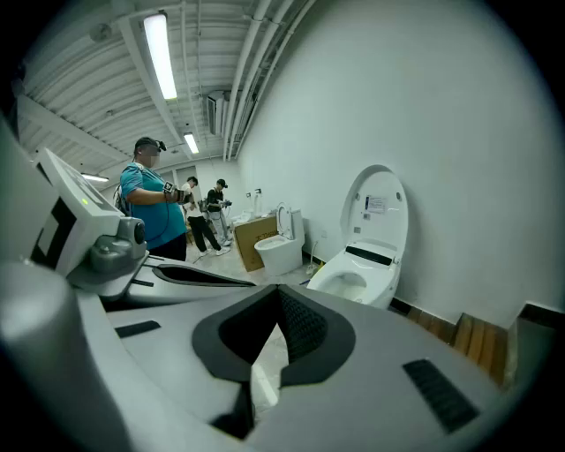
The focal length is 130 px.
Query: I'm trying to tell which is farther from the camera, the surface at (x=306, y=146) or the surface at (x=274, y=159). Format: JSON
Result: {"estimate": "surface at (x=274, y=159)"}
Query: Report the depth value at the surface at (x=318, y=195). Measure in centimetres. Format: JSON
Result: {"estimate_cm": 121.7}
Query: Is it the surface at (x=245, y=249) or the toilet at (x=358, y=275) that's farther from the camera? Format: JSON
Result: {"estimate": "surface at (x=245, y=249)"}
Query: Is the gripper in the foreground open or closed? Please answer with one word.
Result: Open
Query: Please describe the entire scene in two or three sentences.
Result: The photograph shows a room with plain pale walls, exposed pipes and strip lights on the ceiling, and white toilets with raised lids standing along the right-hand wall. Several people stand in the background on the left, one of them wearing a blue-green shirt and a head-mounted device. Grey gripper parts with dark textured pads fill the foreground.
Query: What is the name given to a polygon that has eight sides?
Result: An octagon
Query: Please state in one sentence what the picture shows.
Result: The picture shows a wide-angle view past a grey gripper towards white toilets and several people in a room with pale walls.
